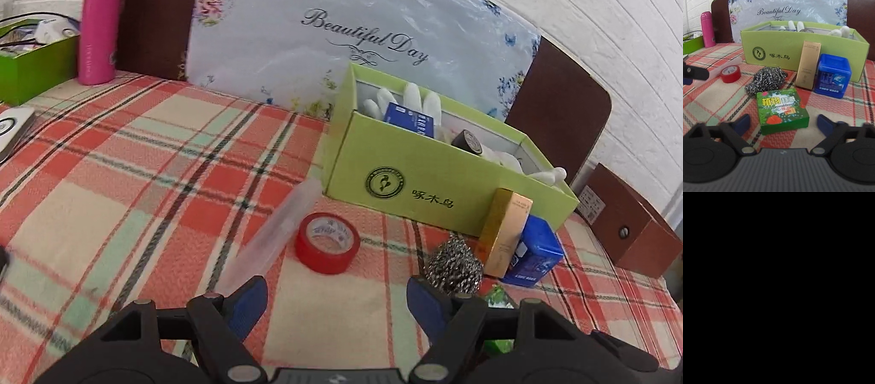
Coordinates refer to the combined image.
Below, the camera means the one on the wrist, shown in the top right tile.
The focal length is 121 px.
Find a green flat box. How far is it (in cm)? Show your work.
Location: (782, 110)
Edge pixels: (758, 114), (803, 106)
Apparent size = sqrt((803 - 758)**2 + (114 - 106)**2) = 46 px
Real size ~ 5.8 cm
Depth = focal length * real size / apparent size = 121 * 5.8 / 46 = 15.3 cm
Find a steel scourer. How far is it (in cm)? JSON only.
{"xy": [766, 80], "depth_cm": 18.9}
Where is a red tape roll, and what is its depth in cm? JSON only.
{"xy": [730, 73], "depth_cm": 23.5}
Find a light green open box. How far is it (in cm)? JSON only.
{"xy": [783, 49], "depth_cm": 24.3}
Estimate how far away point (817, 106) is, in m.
0.181
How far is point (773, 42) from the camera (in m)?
0.239
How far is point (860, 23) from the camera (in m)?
0.290
